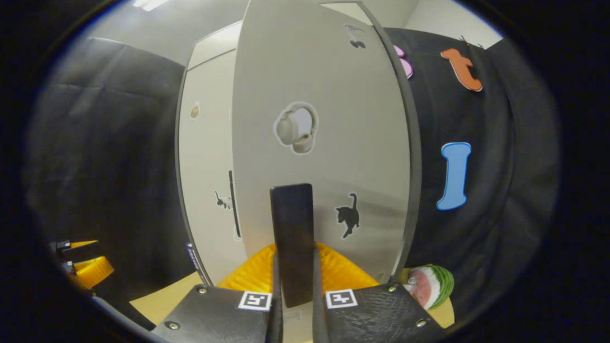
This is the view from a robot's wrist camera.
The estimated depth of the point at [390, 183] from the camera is 21.9 cm.
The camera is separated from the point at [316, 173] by 16.6 cm.
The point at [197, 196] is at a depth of 36.8 cm.
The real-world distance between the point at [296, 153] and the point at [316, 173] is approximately 2.8 cm.
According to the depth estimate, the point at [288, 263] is 11.7 cm from the camera.
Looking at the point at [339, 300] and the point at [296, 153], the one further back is the point at [296, 153].
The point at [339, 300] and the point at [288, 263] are 6.5 cm apart.
